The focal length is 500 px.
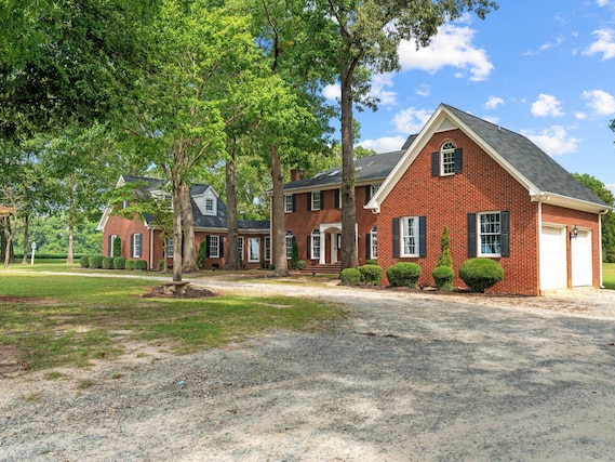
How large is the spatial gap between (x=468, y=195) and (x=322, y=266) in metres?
14.7

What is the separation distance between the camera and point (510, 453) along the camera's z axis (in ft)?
12.7

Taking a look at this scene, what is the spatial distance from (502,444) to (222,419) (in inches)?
98.6

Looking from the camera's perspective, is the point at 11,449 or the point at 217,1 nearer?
the point at 11,449

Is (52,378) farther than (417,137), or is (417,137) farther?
(417,137)

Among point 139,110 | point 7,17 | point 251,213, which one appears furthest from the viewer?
point 251,213

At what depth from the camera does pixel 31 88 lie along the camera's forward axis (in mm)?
12554

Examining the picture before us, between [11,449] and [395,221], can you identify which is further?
[395,221]

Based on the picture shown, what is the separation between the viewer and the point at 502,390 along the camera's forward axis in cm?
576

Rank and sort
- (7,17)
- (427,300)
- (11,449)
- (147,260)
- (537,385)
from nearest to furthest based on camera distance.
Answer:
(11,449) → (537,385) → (7,17) → (427,300) → (147,260)

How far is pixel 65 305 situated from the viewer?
13.4 m

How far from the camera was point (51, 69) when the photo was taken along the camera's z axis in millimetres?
11711

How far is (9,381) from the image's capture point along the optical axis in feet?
19.7

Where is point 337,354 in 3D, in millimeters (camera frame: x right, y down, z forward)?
(469, 1909, 7684)

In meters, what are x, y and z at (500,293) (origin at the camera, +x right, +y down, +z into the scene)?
(6.96, 2.25, 17.79)

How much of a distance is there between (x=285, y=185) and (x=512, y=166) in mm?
20702

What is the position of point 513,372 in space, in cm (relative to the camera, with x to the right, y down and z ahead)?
(275, 189, 660)

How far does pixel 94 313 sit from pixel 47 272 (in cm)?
2418

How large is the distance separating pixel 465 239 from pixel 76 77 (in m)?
14.3

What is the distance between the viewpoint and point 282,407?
507 centimetres

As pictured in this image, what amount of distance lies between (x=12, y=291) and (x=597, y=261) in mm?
23335

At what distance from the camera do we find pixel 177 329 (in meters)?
9.78

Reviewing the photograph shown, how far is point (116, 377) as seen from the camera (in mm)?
6273
